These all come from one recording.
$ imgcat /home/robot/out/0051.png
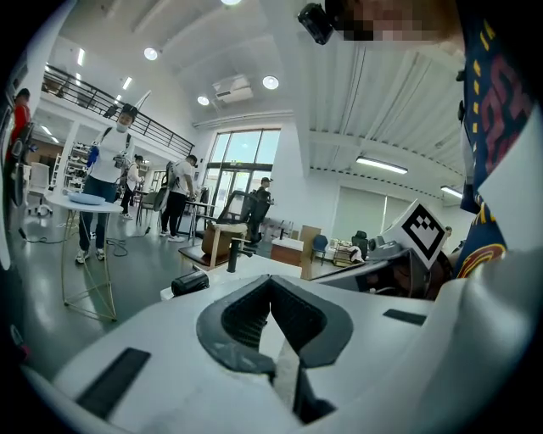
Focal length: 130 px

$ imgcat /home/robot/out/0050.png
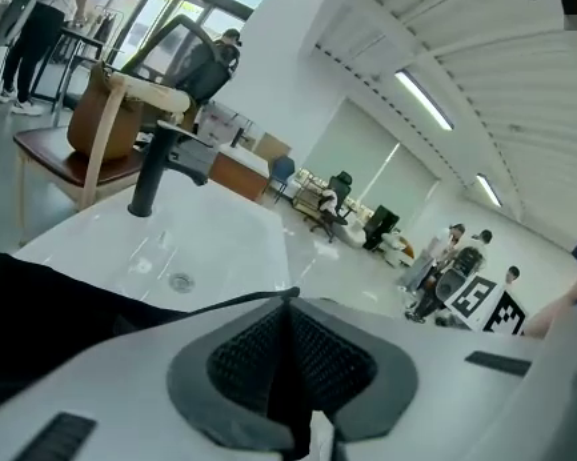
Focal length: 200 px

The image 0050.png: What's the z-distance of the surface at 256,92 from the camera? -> It's 10.1 ft away.
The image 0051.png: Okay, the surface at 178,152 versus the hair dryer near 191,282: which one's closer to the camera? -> I'd say the hair dryer near 191,282.
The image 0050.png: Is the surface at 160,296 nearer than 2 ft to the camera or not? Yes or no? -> yes
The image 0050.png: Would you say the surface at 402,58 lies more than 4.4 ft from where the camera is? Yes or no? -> yes
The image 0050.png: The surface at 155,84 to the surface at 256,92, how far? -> That's roughly 11.5 ft.
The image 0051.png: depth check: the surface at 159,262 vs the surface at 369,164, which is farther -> Probably the surface at 369,164.
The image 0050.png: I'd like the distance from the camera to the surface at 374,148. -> I'd say 13.4 ft.
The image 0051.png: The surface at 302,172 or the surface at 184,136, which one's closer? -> Looks like the surface at 302,172.
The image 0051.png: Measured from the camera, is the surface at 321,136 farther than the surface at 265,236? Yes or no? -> no
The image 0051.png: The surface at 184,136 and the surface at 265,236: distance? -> I'd say 19.2 ft.
